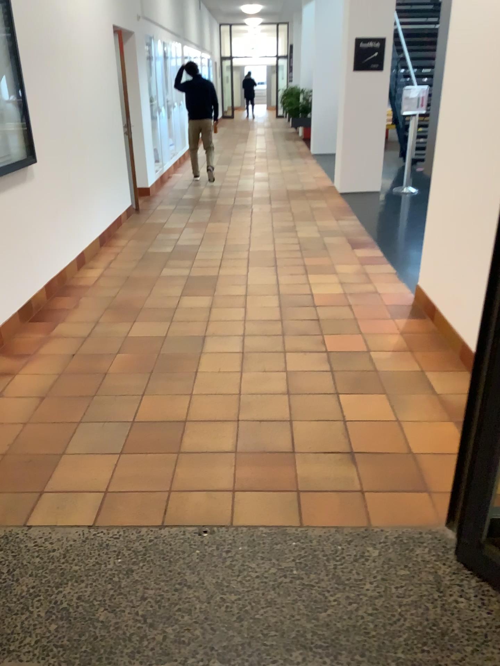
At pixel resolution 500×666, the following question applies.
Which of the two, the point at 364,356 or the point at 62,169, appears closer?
the point at 364,356

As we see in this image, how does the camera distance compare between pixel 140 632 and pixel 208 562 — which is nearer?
pixel 140 632

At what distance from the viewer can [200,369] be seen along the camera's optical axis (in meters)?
3.09

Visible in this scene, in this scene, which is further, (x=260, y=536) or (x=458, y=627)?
(x=260, y=536)

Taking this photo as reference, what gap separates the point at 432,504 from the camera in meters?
2.08

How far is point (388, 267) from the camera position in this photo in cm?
477

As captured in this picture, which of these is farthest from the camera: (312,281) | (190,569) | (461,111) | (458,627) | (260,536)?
(312,281)

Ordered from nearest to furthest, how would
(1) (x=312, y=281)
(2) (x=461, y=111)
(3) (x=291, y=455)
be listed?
(3) (x=291, y=455) < (2) (x=461, y=111) < (1) (x=312, y=281)

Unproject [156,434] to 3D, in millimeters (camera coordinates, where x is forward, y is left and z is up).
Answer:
(2518, 422, -496)

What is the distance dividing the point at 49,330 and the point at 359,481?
92.6 inches

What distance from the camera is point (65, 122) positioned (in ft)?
14.8

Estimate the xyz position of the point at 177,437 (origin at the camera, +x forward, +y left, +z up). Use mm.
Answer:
(2494, 324, -503)

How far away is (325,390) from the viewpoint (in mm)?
2871

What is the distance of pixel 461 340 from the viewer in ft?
10.3

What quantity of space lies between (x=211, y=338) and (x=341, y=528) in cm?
173

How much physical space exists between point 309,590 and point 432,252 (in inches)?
101

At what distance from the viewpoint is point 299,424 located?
2.58 m

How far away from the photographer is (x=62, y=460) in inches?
92.7

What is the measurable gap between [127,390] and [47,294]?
1.75 metres

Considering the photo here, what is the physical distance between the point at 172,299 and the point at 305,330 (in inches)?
44.2

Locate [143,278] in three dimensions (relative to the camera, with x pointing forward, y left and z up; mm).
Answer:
(4594, 879, 394)

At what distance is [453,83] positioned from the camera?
332cm

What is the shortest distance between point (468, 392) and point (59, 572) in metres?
1.45
